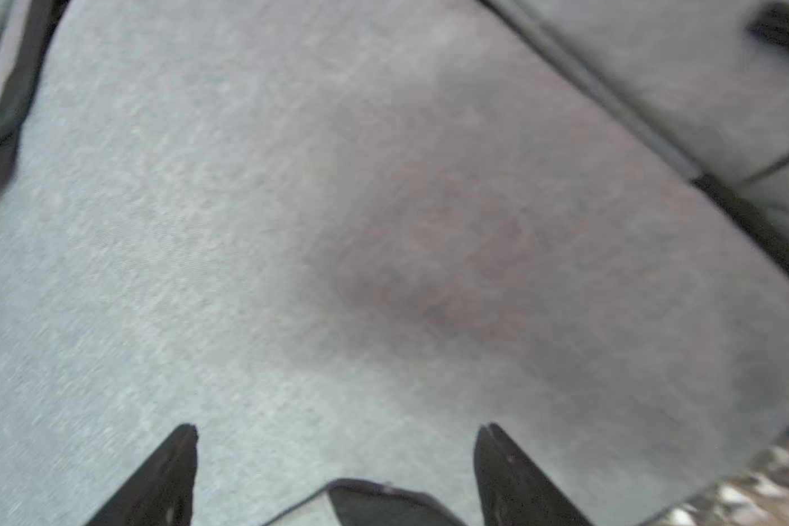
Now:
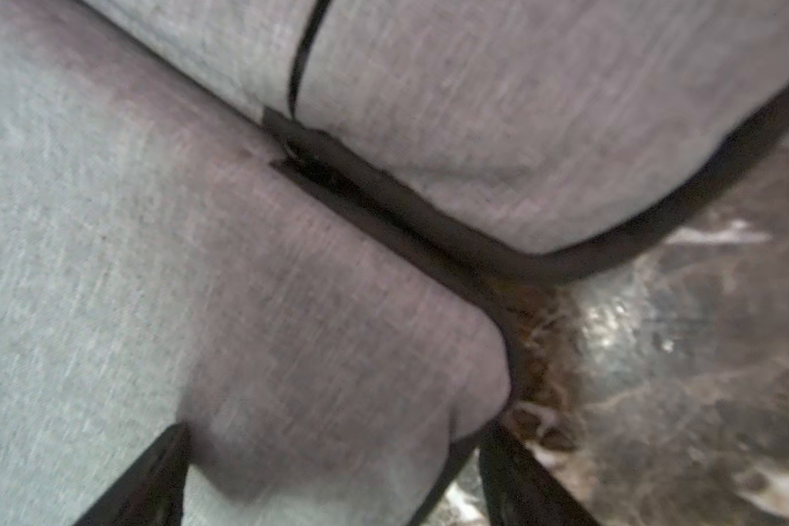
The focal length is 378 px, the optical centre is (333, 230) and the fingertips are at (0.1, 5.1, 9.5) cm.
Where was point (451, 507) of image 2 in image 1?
[670, 510]
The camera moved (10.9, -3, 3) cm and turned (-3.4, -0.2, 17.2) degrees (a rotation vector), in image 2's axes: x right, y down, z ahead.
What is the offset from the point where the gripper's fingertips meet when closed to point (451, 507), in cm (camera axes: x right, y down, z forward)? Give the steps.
Match in image 1: (670, 510)
Lens distortion: small
Corrected for the turn = (670, 510) rotated by (3.4, 0.2, -17.2) degrees = (724, 371)
Disparity in x = 724 − 451 = 273 px
Pixels from centre = 724 − 333 = 391 px
Depth = (focal length × move right − pixels from centre × move ahead) ÷ disparity = (378 × 10.9 − 391 × 3) ÷ 273 = (4120.2 − 1173) ÷ 273 = 2947.2 ÷ 273 = 10.8 cm
Right of the camera ≈ 3.4 cm
Down from the camera ≈ 7.4 cm
Offset = (right, down, depth) − fingertips = (3.4, 7.4, 10.8) − (0.1, 5.1, 9.5) = (3.3, 2.3, 1.3) cm
Would the fingertips close on that exact spot? no
